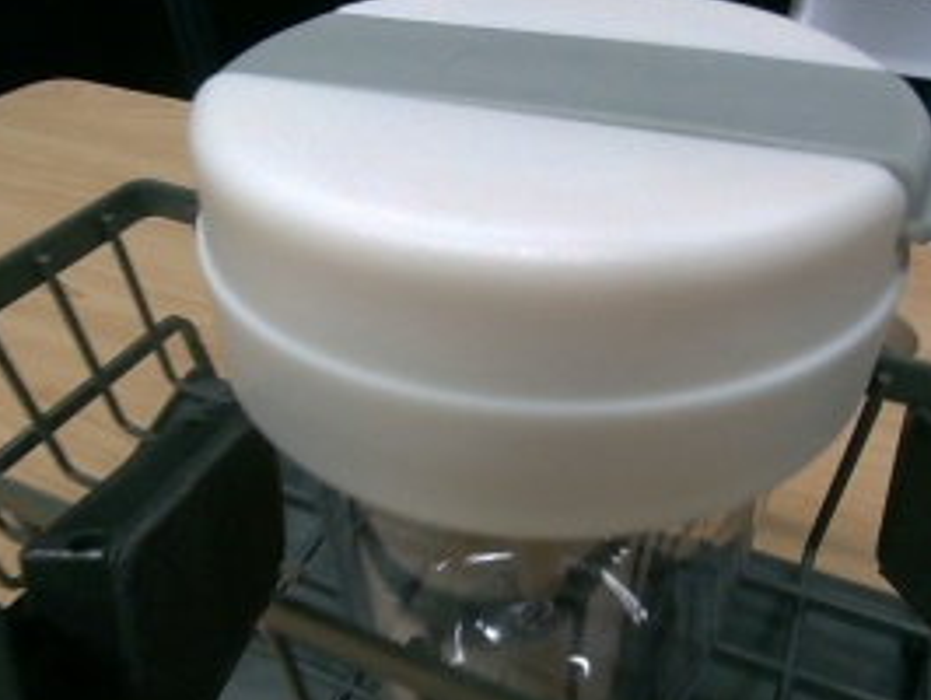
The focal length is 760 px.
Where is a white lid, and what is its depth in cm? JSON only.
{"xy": [554, 295], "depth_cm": 5.8}
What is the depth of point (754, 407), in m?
0.067
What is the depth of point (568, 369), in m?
0.062
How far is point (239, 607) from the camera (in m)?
0.082
